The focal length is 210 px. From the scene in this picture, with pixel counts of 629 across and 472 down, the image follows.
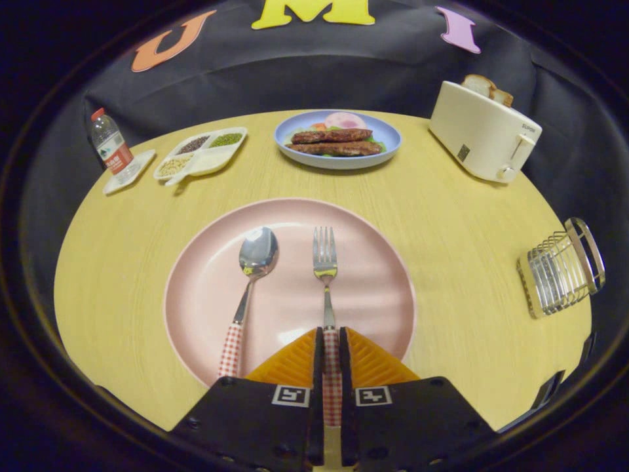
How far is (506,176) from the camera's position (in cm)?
22.6

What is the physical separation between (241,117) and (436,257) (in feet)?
1.81

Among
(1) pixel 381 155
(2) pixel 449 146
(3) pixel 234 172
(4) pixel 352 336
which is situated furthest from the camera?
(2) pixel 449 146

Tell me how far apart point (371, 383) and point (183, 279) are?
0.562 ft

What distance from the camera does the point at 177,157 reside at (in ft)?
0.94

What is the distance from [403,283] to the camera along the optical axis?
0.509 ft

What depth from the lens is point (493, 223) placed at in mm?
216

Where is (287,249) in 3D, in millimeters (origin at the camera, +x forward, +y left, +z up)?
(191, 25, -14)

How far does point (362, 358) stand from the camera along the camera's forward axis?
3.69 inches

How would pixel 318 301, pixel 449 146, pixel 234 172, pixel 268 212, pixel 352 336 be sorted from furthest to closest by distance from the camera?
1. pixel 449 146
2. pixel 234 172
3. pixel 268 212
4. pixel 318 301
5. pixel 352 336

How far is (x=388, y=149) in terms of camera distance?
0.30 meters

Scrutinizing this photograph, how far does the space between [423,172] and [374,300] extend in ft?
0.79

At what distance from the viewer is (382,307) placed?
0.15 metres

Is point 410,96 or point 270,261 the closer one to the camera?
point 270,261

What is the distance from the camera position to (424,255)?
18.9 centimetres

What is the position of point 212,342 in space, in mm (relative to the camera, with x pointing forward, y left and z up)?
(137, 87, -98)

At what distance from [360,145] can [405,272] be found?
0.20 meters

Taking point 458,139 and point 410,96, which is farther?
point 410,96

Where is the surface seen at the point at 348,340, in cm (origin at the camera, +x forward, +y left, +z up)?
(11.4, -1.9, -7.4)

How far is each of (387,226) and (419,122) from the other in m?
0.44

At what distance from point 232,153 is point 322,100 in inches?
16.25

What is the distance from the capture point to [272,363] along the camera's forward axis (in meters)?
0.09

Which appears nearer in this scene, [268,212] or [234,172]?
[268,212]
